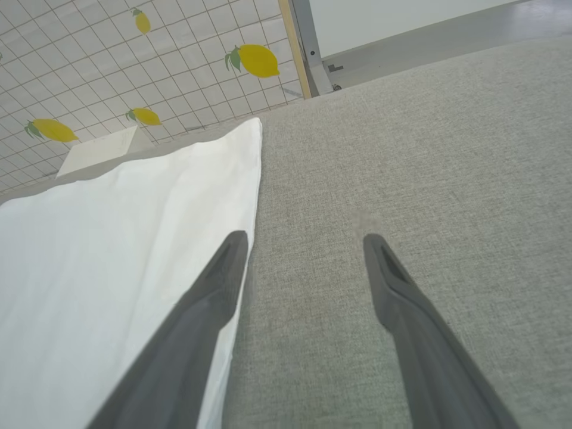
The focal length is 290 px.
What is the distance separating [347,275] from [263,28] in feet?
2.010

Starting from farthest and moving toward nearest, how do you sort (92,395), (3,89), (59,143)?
(59,143) > (3,89) > (92,395)

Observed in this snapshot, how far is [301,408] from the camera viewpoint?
4.79 inches

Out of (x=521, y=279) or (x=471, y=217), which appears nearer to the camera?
(x=521, y=279)

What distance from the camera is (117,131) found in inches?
30.48

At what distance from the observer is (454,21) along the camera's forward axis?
2.481ft

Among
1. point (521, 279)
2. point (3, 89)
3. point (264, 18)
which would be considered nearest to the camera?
point (521, 279)

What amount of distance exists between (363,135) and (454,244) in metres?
0.103

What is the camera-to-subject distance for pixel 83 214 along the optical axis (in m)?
0.244

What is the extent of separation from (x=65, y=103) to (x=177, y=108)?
0.856 feet

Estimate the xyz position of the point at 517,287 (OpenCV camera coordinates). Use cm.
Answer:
(10.4, 3.3, 12.6)

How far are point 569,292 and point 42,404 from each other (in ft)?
0.864

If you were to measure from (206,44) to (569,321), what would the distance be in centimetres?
70.5

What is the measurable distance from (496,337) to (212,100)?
0.737 metres

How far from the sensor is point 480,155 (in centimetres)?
17.4

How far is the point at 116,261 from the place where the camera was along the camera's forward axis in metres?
0.199

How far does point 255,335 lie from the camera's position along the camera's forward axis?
145 mm

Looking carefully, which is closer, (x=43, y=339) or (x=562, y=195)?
(x=562, y=195)

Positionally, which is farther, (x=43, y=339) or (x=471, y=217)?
(x=43, y=339)

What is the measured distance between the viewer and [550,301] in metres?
0.120

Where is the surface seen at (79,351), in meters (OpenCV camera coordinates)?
(-0.116, 0.077, 0.166)

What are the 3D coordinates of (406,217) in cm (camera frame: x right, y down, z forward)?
(6.8, 0.2, 16.1)

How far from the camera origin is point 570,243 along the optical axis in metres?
0.131
